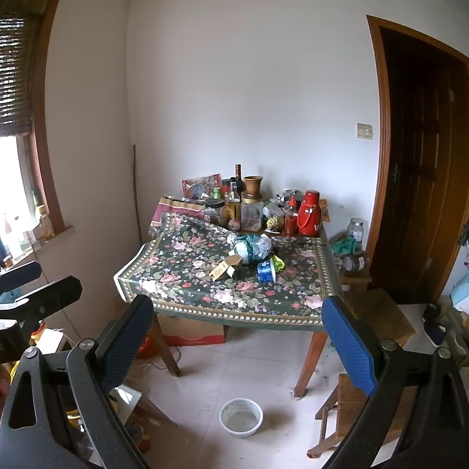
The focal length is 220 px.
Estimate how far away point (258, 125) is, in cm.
108.3
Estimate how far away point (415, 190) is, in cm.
146.6
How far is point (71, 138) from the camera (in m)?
0.81
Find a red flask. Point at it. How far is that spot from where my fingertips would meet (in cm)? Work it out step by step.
Where the fingertips would meet: at (237, 300), depth ≈ 12.9 cm
Red flask: at (309, 214), depth ≈ 87.0 cm
Forward = object depth - fingertip depth = 87.0 - 12.9 = 74.1 cm
Right of the fingertips ≈ 29.9 cm
Down from the fingertips ≈ -13.7 cm
Distance = sqrt(forward^2 + right^2 + down^2) = sqrt(74.1^2 + 29.9^2 + (-13.7)^2) = 81.1 cm
